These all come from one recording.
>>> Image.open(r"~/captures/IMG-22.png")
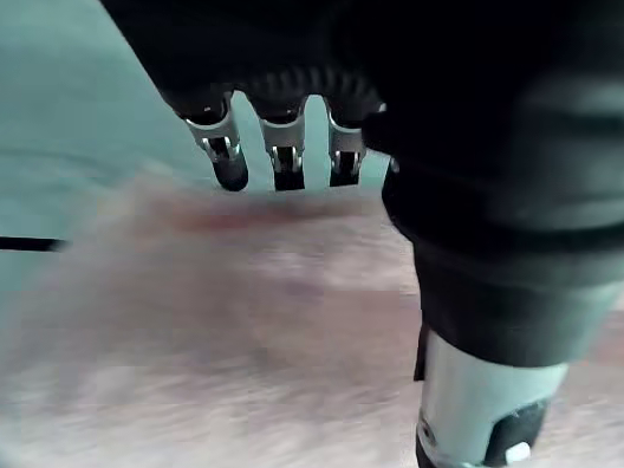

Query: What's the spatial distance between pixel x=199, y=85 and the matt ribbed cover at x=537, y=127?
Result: 7.7cm
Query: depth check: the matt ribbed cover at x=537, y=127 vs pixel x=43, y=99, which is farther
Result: pixel x=43, y=99
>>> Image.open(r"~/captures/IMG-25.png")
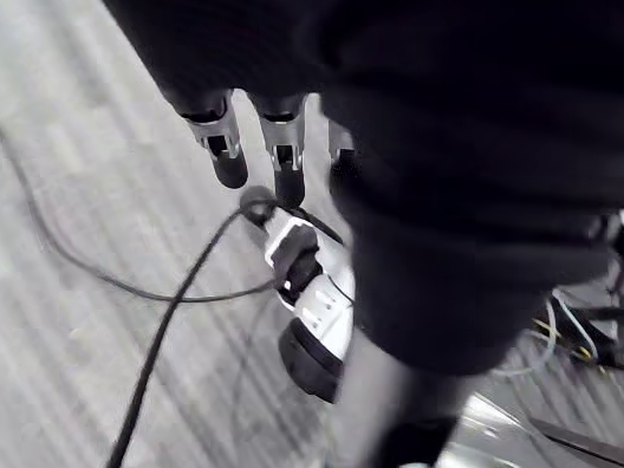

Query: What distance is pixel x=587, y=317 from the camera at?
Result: 63.8cm
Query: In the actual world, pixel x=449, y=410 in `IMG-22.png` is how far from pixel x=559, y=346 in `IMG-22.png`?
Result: 3.0cm
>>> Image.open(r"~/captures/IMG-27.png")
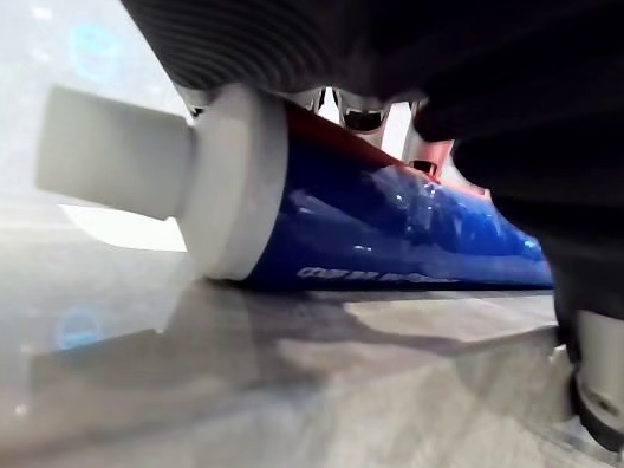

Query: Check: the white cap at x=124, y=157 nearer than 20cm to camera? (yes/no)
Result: yes
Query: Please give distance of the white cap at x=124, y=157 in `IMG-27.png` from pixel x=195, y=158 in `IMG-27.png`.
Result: 1.2cm
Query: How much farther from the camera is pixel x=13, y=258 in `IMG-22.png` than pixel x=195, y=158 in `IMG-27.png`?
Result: 10.6cm
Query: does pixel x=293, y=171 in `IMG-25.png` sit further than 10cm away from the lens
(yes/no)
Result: yes
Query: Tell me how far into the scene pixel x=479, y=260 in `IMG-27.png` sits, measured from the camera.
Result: 10.5cm
